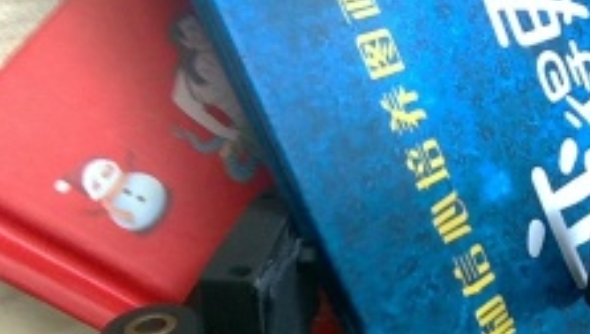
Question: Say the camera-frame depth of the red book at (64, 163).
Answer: The depth is 4 inches.

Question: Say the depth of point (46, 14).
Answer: The depth is 4 inches.

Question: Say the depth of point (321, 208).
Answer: The depth is 3 inches.

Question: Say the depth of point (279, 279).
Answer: The depth is 3 inches.

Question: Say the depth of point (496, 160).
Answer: The depth is 4 inches.

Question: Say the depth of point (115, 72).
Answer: The depth is 4 inches.

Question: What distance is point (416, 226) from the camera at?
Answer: I'd say 3 inches.

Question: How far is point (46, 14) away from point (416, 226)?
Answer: Somewhere around 3 inches.

